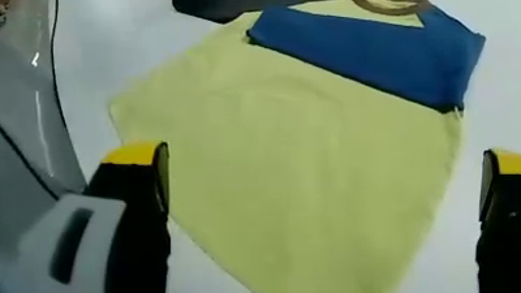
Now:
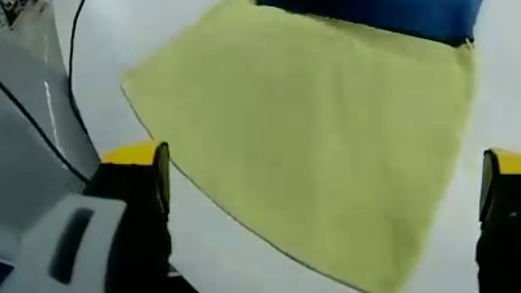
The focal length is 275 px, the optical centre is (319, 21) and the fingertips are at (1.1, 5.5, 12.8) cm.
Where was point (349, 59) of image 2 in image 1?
[334, 114]
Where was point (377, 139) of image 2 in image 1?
[354, 202]
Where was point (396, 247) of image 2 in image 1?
out of view
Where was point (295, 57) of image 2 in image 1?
[280, 105]
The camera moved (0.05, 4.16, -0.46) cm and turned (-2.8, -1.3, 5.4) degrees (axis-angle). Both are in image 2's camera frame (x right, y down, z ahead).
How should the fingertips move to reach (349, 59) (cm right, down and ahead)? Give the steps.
In image 1: (334, 114)
Lens distortion: too large to triangulate
Estimated depth ≈ 26.8 cm
Right of the camera = (x − centre x) × depth ÷ focal length = (349 − 319) × 26.8 ÷ 275 = 2.9 cm
Down from the camera = (y − centre y) × depth ÷ focal length = (59 − 21) × 26.8 ÷ 275 = 3.7 cm
Offset = (right, down, depth) − fingertips = (2.9, 3.7, 26.8) − (1.1, 5.5, 12.8) = (1.8, -1.8, 14.0) cm
Would the fingertips close on that exact spot? no
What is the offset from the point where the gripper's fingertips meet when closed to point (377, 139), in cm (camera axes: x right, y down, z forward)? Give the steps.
In image 1: (354, 202)
Lens distortion: too large to triangulate
Estimated depth ≈ 19.5 cm
Right of the camera ≈ 4.4 cm
Down from the camera ≈ 9.1 cm
Offset = (right, down, depth) − fingertips = (4.4, 9.1, 19.5) − (1.1, 5.5, 12.8) = (3.3, 3.6, 6.7) cm
Would the fingertips close on that exact spot? no
